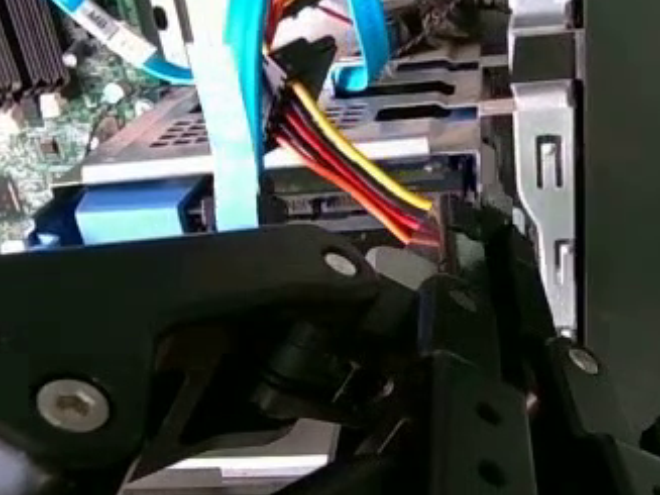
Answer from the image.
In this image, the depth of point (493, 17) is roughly 28.3 centimeters.
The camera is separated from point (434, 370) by 9.5 centimeters.
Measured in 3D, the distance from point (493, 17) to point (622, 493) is 22.4 centimeters.
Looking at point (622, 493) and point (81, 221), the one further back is point (81, 221).
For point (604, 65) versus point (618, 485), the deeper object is point (604, 65).
